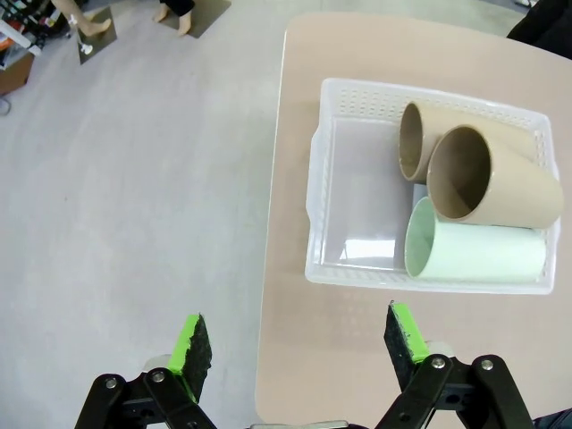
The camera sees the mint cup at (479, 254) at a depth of 27 cm.
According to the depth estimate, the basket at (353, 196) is 39 cm from the camera.
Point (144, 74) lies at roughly 130 cm from the camera.
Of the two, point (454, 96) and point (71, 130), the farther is point (71, 130).
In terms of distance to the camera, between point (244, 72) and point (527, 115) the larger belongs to point (244, 72).
